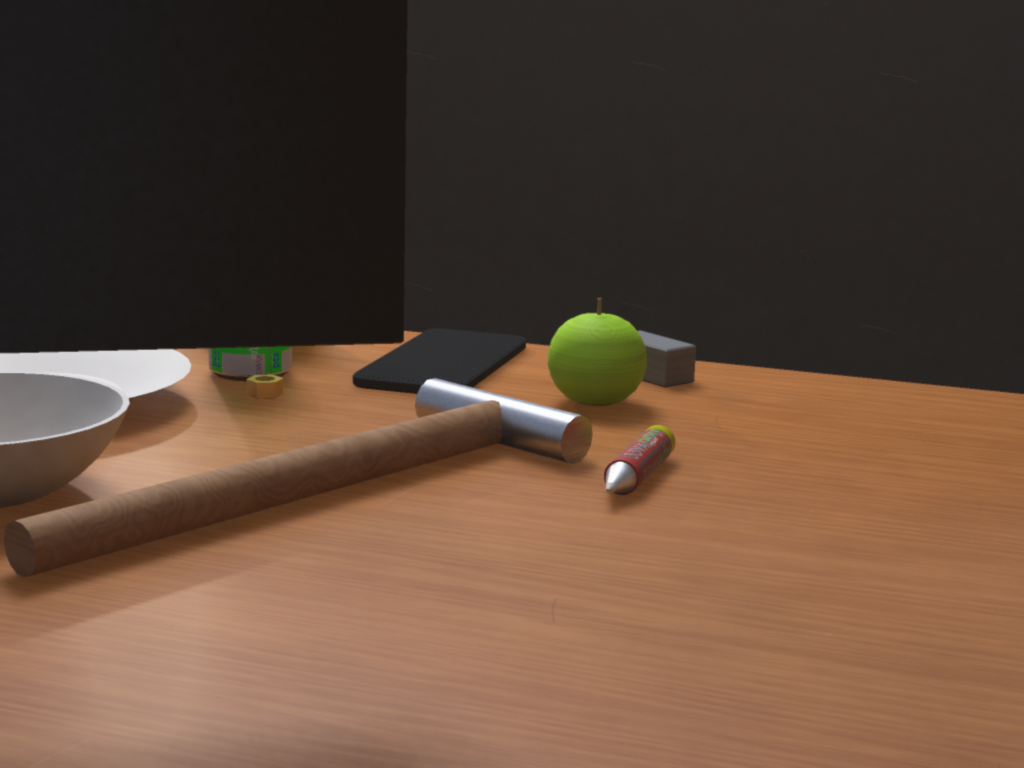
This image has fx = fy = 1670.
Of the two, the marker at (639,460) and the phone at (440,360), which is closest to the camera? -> the marker
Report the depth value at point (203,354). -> 1.128 m
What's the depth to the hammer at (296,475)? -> 0.813 m
